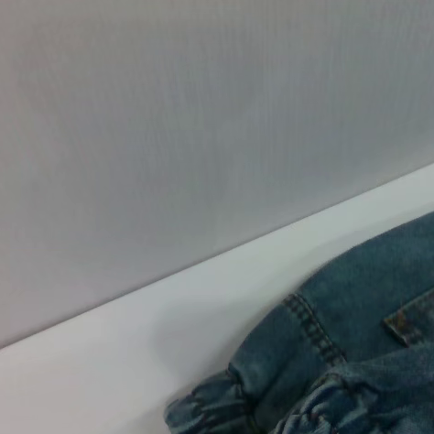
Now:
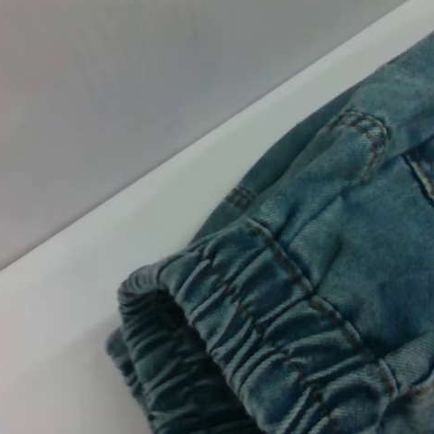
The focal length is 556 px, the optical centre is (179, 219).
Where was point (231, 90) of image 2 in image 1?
[302, 197]
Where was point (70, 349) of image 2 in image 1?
[124, 400]
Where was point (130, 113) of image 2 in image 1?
[216, 204]
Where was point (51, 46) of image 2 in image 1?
[173, 147]
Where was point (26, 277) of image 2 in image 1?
[92, 325]
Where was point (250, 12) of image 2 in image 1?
[336, 142]
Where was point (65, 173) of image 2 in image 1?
[149, 243]
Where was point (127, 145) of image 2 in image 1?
[205, 228]
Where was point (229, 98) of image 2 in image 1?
[299, 203]
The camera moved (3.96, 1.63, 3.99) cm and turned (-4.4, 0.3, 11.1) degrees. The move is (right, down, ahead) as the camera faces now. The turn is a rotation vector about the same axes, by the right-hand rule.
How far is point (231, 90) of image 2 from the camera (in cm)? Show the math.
Same point in image 1: (302, 197)
Lens distortion: small
Corrected for the turn = (302, 197) rotated by (4.4, -0.3, -11.1) degrees = (289, 131)
Disparity in x = 289 − 231 = 58 px
Pixels from centre = 289 − 179 = 110 px
Depth = (focal length × move right − pixels from centre × move ahead) / disparity = (556 × 3.96 − 110 × 3.99) / 58 = (2201.76 − 438.9) / 58 = 1762.86 / 58 = 30.4 cm
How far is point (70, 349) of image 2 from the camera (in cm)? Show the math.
Same point in image 1: (124, 400)
Lens distortion: small
Corrected for the turn = (124, 400) rotated by (4.4, -0.3, -11.1) degrees = (153, 361)
Disparity in x = 153 − 70 = 83 px
Pixels from centre = 153 − 179 = -26 px
Depth = (focal length × move right − pixels from centre × move ahead) / disparity = (556 × 3.96 − (-26) × 3.99) / 83 = (2201.76 − (-103.74)) / 83 = 2305.5 / 83 = 27.8 cm
